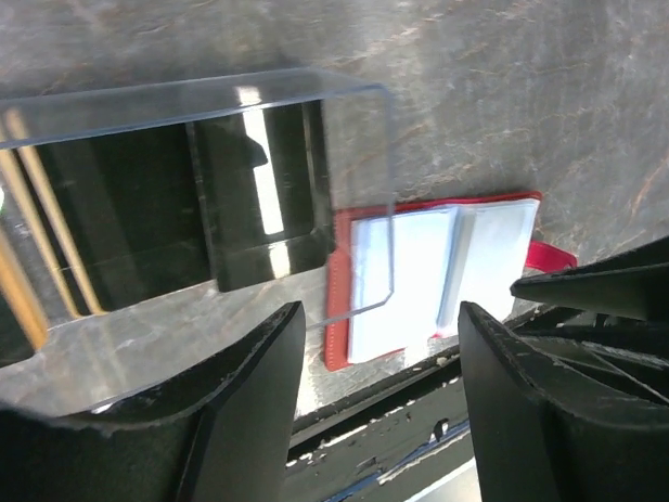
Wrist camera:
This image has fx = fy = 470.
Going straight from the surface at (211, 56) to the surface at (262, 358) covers 6 inches.
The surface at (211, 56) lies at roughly 8 inches from the camera.
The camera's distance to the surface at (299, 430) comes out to 12 inches.
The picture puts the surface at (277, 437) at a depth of 4 inches.
